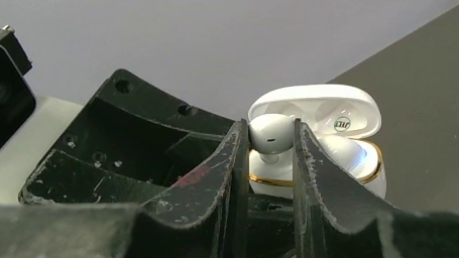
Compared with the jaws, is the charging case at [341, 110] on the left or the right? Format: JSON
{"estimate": "right"}
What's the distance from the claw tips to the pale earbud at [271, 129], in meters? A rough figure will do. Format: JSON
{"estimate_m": 0.01}
